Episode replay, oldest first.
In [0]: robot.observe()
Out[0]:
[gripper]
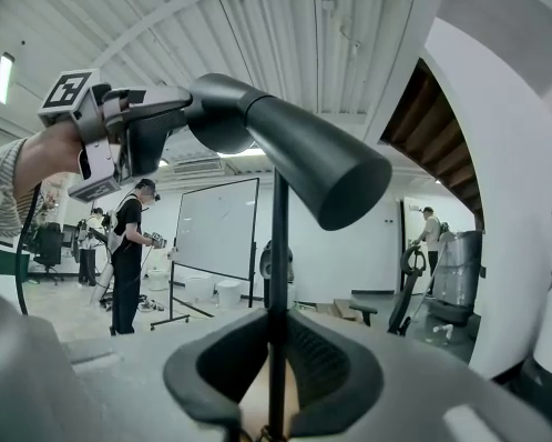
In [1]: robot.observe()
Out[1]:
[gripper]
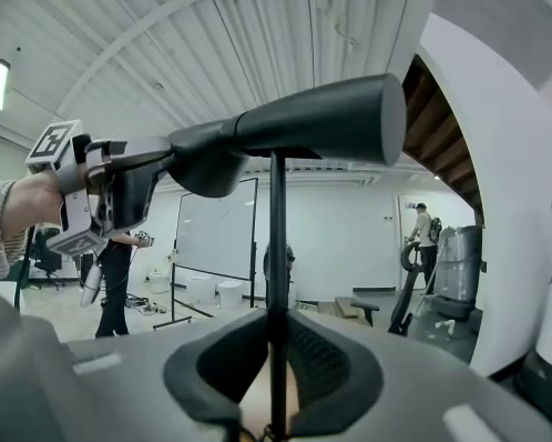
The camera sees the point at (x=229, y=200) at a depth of 1.6 metres.
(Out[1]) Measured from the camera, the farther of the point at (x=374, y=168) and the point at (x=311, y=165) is the point at (x=311, y=165).
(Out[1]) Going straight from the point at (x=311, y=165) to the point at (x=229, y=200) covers 2.4 metres.
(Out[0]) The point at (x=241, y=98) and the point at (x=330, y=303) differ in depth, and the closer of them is the point at (x=241, y=98).
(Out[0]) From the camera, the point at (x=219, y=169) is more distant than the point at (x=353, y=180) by 3.3 metres.
